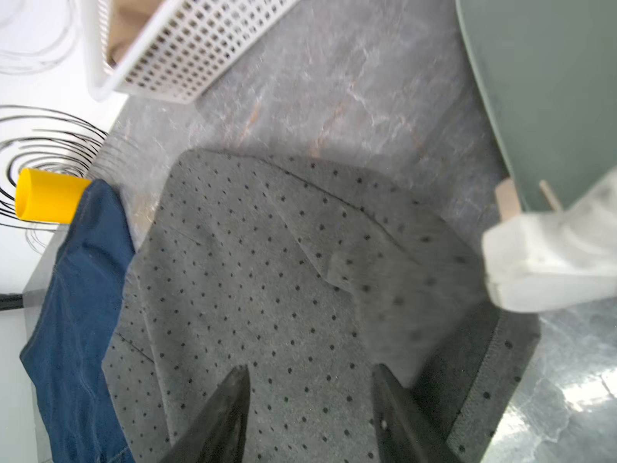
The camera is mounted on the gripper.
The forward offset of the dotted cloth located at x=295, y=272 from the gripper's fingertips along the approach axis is 13.6 cm.
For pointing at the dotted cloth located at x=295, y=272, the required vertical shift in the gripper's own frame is down.
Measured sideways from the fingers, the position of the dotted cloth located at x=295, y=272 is 1.6 cm to the left.
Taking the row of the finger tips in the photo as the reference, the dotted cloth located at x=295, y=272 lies above it.
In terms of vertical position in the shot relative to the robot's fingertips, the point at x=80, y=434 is further down.
